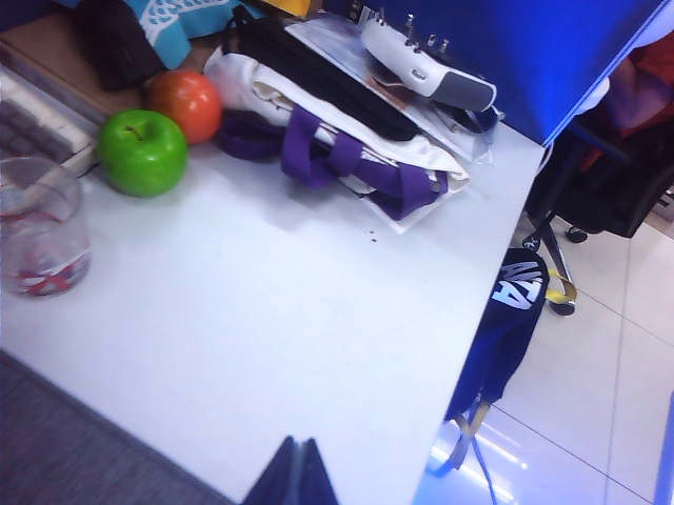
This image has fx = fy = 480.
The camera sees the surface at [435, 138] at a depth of 62 cm.
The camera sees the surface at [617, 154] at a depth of 113 cm.
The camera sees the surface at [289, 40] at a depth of 58 cm.
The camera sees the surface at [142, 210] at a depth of 47 cm.
